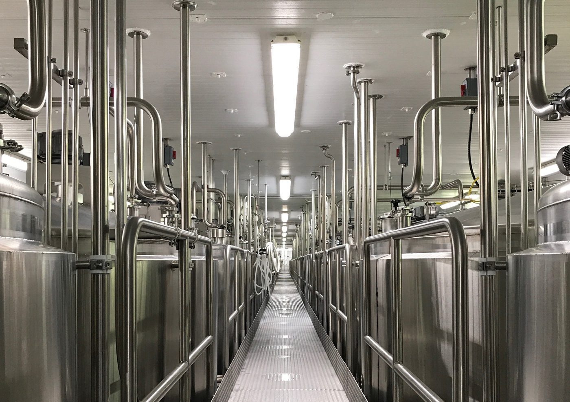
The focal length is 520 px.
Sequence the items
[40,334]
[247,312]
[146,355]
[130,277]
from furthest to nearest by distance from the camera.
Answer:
1. [247,312]
2. [146,355]
3. [130,277]
4. [40,334]

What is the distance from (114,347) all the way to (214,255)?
1.95 meters

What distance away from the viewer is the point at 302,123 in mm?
6430

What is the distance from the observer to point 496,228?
162 cm

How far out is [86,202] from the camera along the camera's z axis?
13.3ft

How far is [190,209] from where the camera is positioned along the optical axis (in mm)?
2900

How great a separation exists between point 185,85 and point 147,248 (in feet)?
3.31

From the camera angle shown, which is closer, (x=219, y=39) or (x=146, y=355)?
(x=146, y=355)

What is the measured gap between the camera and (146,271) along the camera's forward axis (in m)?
2.04

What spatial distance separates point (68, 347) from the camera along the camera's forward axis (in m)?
1.36

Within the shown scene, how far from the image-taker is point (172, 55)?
13.6 ft

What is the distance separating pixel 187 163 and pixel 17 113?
1581 mm

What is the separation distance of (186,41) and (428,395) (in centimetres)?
233

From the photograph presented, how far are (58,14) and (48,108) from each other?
1375mm

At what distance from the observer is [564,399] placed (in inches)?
44.6

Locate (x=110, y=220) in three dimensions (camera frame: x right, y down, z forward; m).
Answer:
(-1.02, 0.11, 3.06)

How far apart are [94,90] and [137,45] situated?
6.86ft

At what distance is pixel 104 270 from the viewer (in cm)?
161

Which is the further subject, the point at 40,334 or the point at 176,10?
the point at 176,10

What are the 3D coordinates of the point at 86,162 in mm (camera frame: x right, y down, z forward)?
(-1601, -306, 4215)

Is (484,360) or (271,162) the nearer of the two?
(484,360)

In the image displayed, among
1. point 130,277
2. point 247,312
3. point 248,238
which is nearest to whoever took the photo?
point 130,277

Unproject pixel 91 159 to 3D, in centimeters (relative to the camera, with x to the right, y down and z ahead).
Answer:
(-62, -13, 168)
